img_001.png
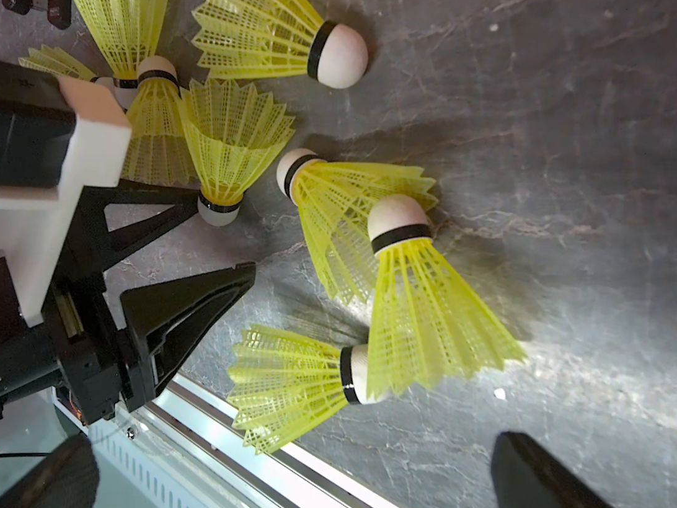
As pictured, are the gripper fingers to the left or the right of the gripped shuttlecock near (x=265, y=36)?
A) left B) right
B)
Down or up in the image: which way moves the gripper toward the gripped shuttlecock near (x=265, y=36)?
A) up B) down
A)
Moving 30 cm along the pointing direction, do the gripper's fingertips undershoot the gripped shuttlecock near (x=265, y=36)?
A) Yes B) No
B)
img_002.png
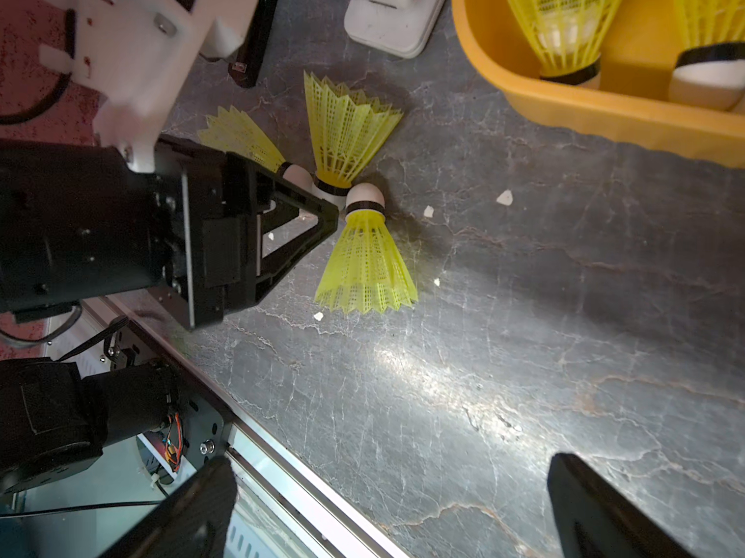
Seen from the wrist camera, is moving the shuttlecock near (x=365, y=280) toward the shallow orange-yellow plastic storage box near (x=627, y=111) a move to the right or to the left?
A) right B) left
A)
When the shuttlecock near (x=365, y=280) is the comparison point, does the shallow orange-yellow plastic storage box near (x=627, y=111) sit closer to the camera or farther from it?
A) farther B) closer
B)
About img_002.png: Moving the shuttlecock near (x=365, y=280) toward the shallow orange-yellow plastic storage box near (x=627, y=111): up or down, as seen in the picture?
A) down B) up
B)
